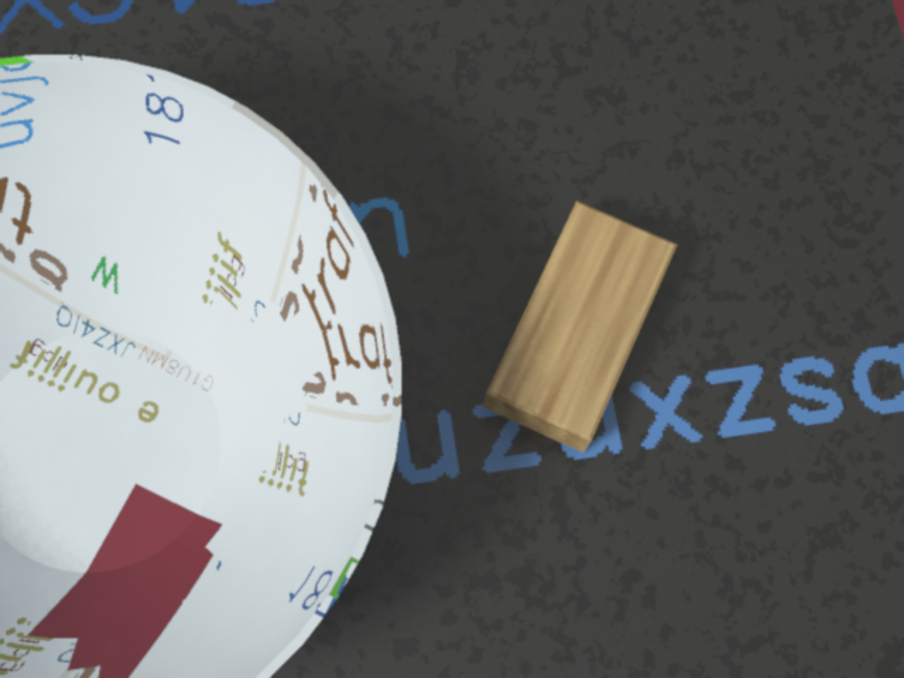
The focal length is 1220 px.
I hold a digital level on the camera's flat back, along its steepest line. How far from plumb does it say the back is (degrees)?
73 deg
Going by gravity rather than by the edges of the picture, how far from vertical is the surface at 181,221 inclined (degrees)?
39 deg
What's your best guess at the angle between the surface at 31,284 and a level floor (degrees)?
46 deg
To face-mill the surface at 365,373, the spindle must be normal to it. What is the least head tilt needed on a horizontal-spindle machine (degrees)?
30 deg
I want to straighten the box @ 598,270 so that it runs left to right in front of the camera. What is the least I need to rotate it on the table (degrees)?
65 deg
